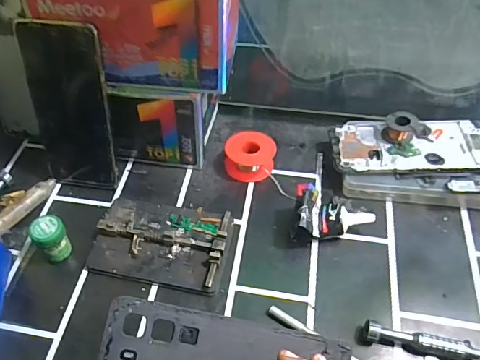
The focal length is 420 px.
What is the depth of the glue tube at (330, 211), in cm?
39.3
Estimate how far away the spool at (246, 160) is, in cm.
45.4
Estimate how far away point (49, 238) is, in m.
0.385
